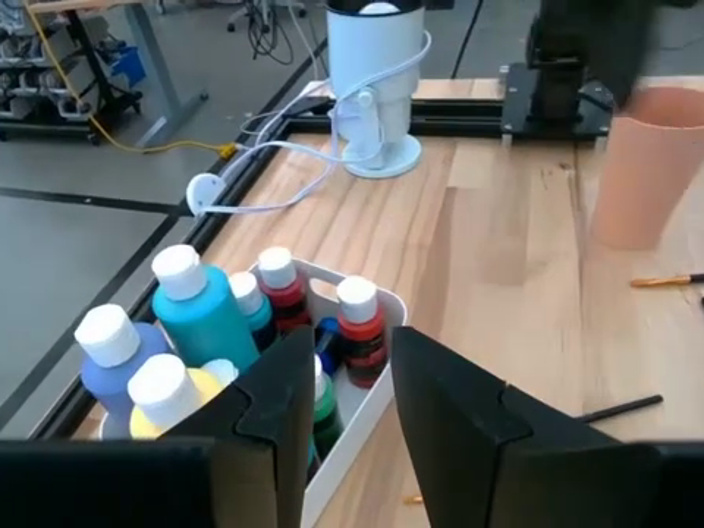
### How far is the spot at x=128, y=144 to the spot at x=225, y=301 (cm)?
271 centimetres

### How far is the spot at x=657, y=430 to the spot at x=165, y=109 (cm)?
296 centimetres

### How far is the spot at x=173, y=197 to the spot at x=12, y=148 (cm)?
147 centimetres

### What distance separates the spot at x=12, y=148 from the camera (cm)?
279 centimetres

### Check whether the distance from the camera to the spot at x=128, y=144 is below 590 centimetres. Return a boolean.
true

